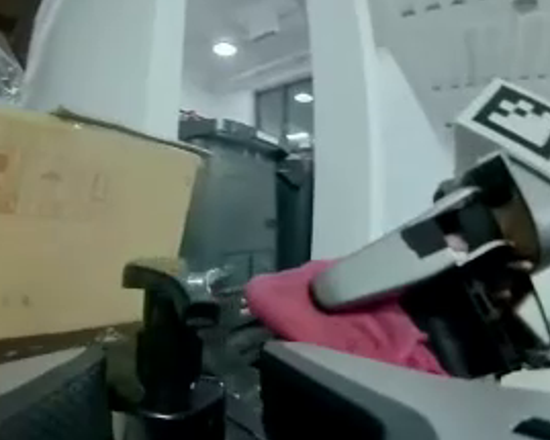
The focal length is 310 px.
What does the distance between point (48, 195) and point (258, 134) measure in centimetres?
83.5

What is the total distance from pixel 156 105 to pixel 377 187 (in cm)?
92.0

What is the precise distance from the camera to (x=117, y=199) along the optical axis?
1.138ft

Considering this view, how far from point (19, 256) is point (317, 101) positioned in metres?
1.30

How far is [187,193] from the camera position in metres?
0.45

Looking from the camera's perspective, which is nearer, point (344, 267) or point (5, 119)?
point (344, 267)

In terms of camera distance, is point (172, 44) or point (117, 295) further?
point (172, 44)

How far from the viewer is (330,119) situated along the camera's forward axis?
51.41 inches

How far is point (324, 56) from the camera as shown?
1.31m

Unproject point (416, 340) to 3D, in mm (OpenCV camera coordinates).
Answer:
(78, 64, 164)

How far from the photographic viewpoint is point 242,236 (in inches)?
41.17

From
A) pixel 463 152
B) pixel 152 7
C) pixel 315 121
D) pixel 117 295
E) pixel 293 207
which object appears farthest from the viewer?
pixel 293 207

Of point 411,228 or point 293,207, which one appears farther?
point 293,207

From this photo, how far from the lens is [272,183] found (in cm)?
122.4

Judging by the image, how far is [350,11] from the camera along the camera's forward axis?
1.23 meters

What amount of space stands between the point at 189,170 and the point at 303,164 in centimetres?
114.3

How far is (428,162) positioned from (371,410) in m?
4.47

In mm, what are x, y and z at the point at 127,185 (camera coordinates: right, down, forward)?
(-184, -44, 355)

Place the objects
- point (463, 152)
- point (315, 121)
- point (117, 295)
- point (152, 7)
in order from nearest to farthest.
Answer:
point (463, 152) < point (117, 295) < point (152, 7) < point (315, 121)

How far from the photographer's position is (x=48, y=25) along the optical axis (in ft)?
4.21

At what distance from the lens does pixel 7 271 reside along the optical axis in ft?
0.81

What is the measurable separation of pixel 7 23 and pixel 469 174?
2104 millimetres

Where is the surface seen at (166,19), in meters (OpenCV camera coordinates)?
(-0.248, -0.512, 0.655)
